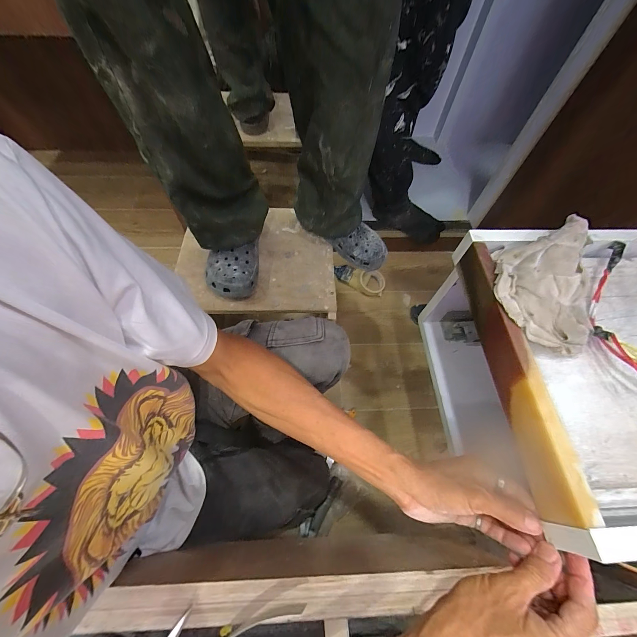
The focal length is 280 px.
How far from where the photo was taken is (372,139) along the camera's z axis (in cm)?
46.9

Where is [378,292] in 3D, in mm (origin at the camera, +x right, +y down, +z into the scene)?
(211, -91, 970)

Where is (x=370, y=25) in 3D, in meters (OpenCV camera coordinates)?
(0.058, -0.330, 0.313)

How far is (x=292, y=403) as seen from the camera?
0.32 m

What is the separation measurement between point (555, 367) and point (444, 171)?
1195 mm

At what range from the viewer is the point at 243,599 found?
30.0 cm

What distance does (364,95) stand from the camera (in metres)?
0.39

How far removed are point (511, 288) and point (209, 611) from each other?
1.605ft

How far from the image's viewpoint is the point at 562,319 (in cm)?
32.6

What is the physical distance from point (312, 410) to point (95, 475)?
20.3 cm

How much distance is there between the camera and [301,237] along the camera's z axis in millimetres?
668

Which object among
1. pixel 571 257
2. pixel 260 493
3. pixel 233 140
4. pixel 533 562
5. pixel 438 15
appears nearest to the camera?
pixel 533 562

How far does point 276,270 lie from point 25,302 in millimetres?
478

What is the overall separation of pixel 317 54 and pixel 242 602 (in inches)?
29.23

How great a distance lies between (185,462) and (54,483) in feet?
0.80

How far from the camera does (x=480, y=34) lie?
1088 mm

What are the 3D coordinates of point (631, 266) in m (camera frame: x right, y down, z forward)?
(0.457, -0.076, 0.405)

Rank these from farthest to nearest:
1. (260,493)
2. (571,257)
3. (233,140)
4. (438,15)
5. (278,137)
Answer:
(278,137) > (438,15) > (260,493) > (233,140) > (571,257)

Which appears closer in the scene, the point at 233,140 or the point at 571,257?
the point at 571,257

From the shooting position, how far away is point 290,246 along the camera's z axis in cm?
65.0

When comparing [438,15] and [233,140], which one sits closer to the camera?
[233,140]

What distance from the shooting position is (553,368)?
1.055 ft

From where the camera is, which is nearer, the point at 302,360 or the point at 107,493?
the point at 107,493
